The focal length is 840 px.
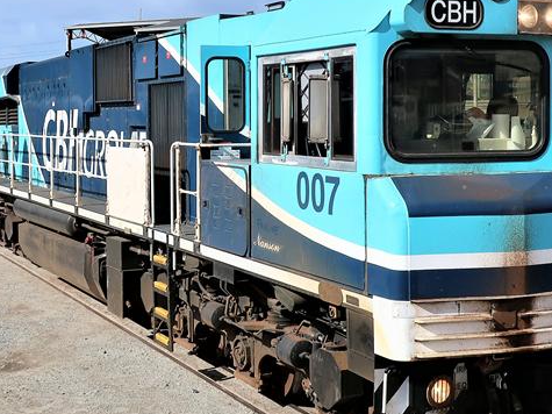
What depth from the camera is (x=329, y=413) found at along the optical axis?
22.3 feet

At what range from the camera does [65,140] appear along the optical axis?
1383 centimetres

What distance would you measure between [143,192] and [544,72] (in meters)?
5.24

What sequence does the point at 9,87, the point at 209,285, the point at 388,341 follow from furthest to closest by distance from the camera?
the point at 9,87 → the point at 209,285 → the point at 388,341

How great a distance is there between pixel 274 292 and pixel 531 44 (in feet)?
9.83

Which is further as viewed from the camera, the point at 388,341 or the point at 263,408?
the point at 263,408

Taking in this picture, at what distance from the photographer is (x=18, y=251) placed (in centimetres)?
1711

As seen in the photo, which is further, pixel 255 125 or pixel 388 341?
pixel 255 125

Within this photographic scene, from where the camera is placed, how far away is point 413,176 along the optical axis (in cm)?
545

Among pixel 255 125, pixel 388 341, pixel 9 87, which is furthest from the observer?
pixel 9 87

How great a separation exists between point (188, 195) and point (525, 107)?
4739 millimetres

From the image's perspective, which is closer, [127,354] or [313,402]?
[313,402]

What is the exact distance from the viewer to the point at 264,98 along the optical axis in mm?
6781

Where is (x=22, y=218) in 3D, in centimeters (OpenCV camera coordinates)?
(-453, 20, 1531)

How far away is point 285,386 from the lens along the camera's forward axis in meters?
7.97

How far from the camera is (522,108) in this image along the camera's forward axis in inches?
223

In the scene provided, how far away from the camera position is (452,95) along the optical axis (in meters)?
5.53

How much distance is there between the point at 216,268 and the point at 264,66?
6.96ft

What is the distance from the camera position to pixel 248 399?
8121 mm

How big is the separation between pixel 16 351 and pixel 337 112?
5959 mm

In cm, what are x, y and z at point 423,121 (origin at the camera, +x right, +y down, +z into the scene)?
(97, -56, 552)

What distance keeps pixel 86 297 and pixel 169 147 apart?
3.89 m

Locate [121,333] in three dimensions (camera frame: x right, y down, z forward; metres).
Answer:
(-1.96, 1.60, 10.78)
